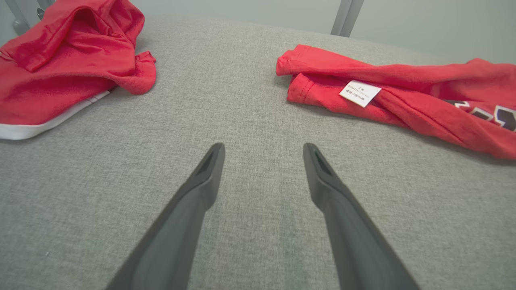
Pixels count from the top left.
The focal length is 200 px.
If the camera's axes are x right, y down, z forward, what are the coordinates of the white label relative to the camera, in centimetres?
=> (9.2, -4.2, 17.7)
